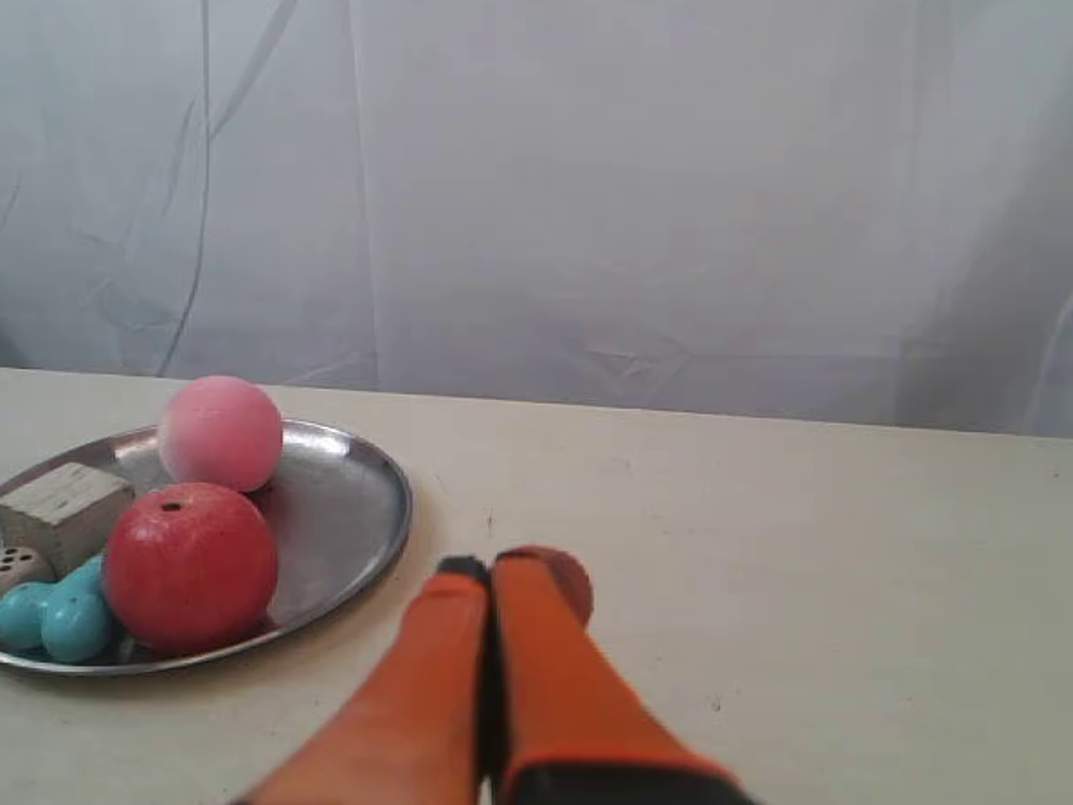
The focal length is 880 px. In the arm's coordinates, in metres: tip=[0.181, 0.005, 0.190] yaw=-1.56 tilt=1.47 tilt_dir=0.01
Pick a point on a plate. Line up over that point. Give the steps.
Plate: pixel (355, 512)
Where the gripper would land: below the image
Gap right in the image ~ -0.080 m
Gap up in the image ~ 0.363 m
Image right, in the arm's axes = (cos(yaw), sin(yaw)) = (cos(-1.56), sin(-1.56)) = (0.011, -1.000)
Image up, in the arm's axes = (-sin(yaw), cos(yaw)) = (1.000, 0.011)
Move = gap right * image right + gap up * image up = -0.080 * (0.011, -1.000) + 0.363 * (1.000, 0.011) = (0.362, 0.084) m
Target = tip + move = (0.181, 0.005) + (0.362, 0.084) = (0.543, 0.089) m
Length of the move = sqrt(0.362**2 + 0.084**2) = 0.372 m
Lined up to begin with (within 0.02 m)? 0.372 >= 0.02, so no
